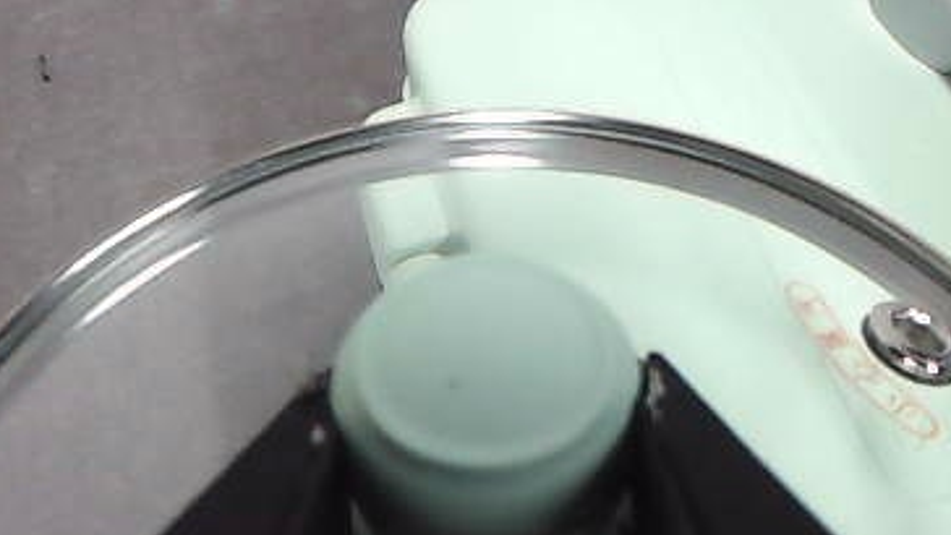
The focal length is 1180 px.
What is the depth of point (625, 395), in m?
0.105
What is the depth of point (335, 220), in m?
0.194
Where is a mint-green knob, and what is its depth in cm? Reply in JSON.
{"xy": [484, 379], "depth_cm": 11.2}
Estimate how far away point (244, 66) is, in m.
0.475
